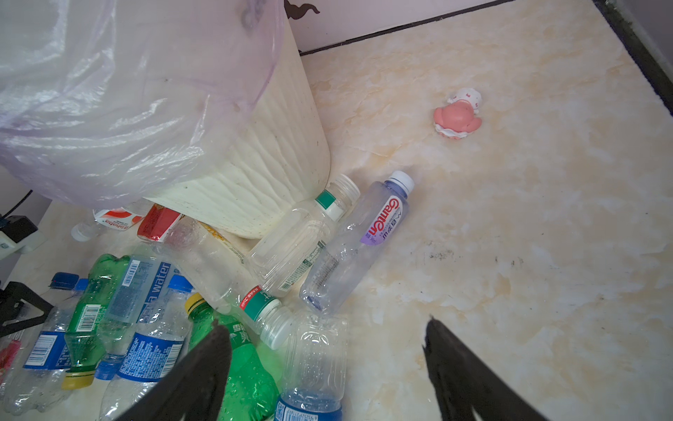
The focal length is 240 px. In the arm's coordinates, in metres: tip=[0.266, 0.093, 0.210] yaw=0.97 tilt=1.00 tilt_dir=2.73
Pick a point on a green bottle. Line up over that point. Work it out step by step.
Green bottle: at (106, 274)
Going straight down, the gripper lands at: (382, 342)
Offset right in the picture: about -0.393 m
Offset up in the picture: about 0.081 m
Picture right, in the arm's axes = (cos(yaw), sin(yaw)) = (cos(0.97), sin(0.97)) = (0.565, 0.825)
Picture up, in the arm's axes = (-sin(yaw), cos(yaw)) = (-0.825, 0.565)
Move = offset right * picture right + offset up * picture up = -0.393 * (0.565, 0.825) + 0.081 * (-0.825, 0.565) = (-0.289, -0.278) m
Goal = tip + move = (0.266, 0.093) + (-0.289, -0.278) = (-0.023, -0.185) m
Length of the move = sqrt((-0.289)^2 + (-0.278)^2) = 0.401 m
Already lined up (within 0.02 m)? 0.401 >= 0.02, so no
